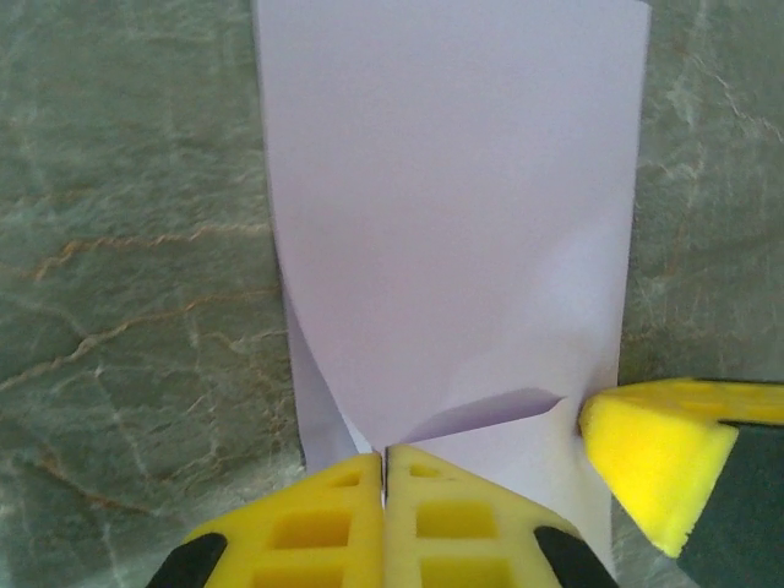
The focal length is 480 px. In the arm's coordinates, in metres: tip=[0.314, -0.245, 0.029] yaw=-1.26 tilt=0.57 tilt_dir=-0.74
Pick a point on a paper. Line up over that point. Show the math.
Paper: at (453, 137)
Spot straight below the gripper: (357, 439)
Error right in the picture ≈ 0.024 m
Error up in the picture ≈ 0.066 m
Picture right, in the arm's axes = (cos(yaw), sin(yaw)) = (cos(-1.26), sin(-1.26)) = (0.306, -0.952)
Picture up, in the arm's axes = (-sin(yaw), cos(yaw)) = (0.952, 0.306)
Move = error right × picture right + error up × picture up = 0.024 × (0.306, -0.952) + 0.066 × (0.952, 0.306) = (0.070, -0.003) m
Target = tip + move = (0.314, -0.245) + (0.070, -0.003) = (0.384, -0.248) m
Distance to move = √(0.070² + (-0.003)²) = 0.070 m
Already lined up (within 0.02 m)? 0.070 ≥ 0.02, so no
